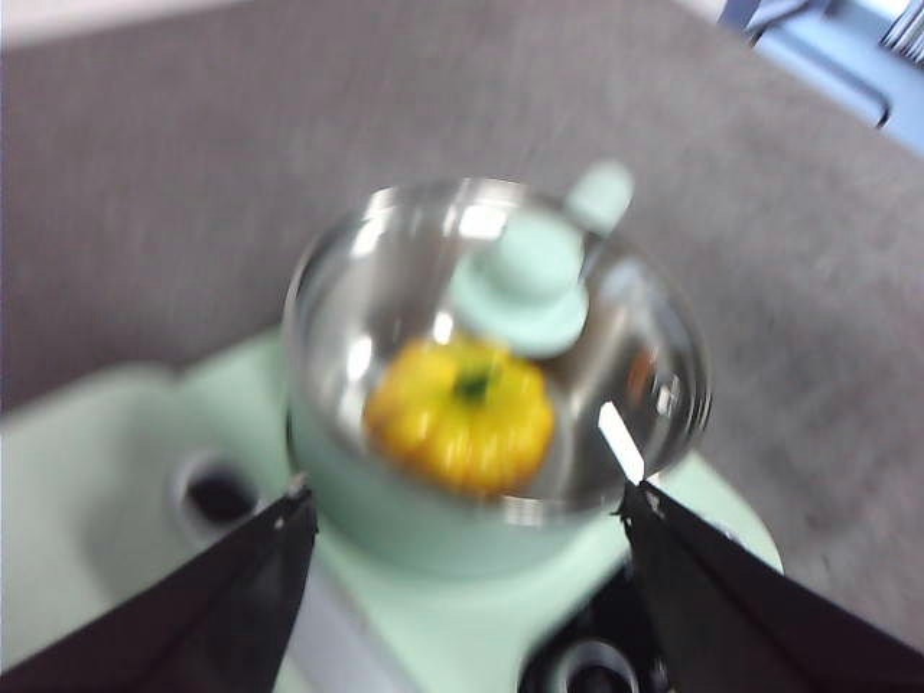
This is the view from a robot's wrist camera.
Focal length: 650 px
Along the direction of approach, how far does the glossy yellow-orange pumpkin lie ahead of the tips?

11.5 cm

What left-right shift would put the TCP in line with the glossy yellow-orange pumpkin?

left by 0.6 cm

